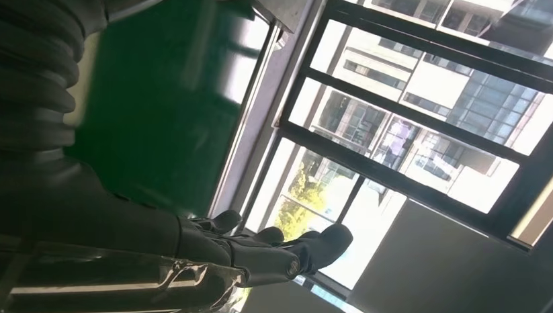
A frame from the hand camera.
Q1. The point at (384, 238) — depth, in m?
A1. 2.326 m

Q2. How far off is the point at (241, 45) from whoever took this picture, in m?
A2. 0.589 m

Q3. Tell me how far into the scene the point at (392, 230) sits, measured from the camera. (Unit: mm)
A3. 2304 mm

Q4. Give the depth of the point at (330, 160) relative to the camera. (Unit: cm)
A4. 245.7 cm

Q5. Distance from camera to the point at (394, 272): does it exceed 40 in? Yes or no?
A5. Yes

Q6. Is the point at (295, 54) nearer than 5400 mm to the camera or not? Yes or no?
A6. Yes

